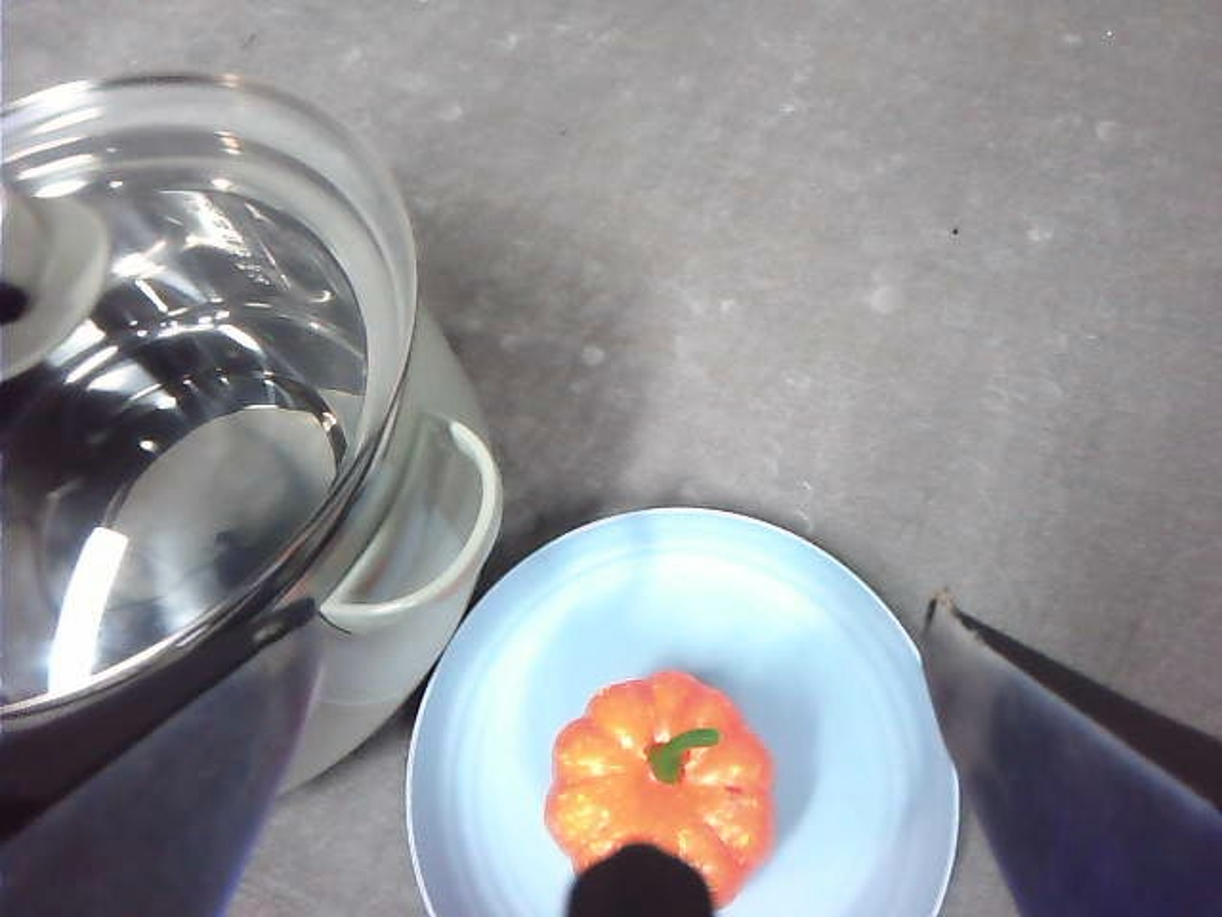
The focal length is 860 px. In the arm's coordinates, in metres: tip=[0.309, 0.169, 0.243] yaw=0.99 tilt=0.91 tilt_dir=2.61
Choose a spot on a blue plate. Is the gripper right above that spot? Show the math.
Blue plate: pixel (841, 669)
Going straight down, the gripper lands at: (653, 802)
Offset right in the picture ≈ 0.074 m
Offset up in the picture ≈ 0.056 m
Picture right, in the arm's axes = (cos(yaw), sin(yaw)) = (cos(0.99), sin(0.99)) = (0.549, 0.836)
Picture up, in the arm's axes = (-sin(yaw), cos(yaw)) = (-0.836, 0.549)
Move = offset right × picture right + offset up × picture up = 0.074 × (0.549, 0.836) + 0.056 × (-0.836, 0.549) = (-0.006, 0.093) m
New position = tip + move = (0.309, 0.169) + (-0.006, 0.093) = (0.303, 0.262) m
Length of the move = √((-0.006)² + 0.093²) = 0.093 m
Lined up (within 0.02 m)? 0.093 ≥ 0.02, so no
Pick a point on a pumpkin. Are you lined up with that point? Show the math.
Pumpkin: pixel (659, 788)
Going straight down, the gripper lands at: (653, 802)
Offset right in the picture ≈ 0.002 m
Offset up in the picture ≈ 0.005 m
Picture right, in the arm's axes = (cos(yaw), sin(yaw)) = (cos(0.99), sin(0.99)) = (0.549, 0.836)
Picture up, in the arm's axes = (-sin(yaw), cos(yaw)) = (-0.836, 0.549)
Move = offset right × picture right + offset up × picture up = 0.002 × (0.549, 0.836) + 0.005 × (-0.836, 0.549) = (-0.003, 0.004) m
New position = tip + move = (0.309, 0.169) + (-0.003, 0.004) = (0.306, 0.173) m
Length of the move = √((-0.003)² + 0.004²) = 0.005 m
Lined up (within 0.02 m)? 0.005 < 0.02, so yes
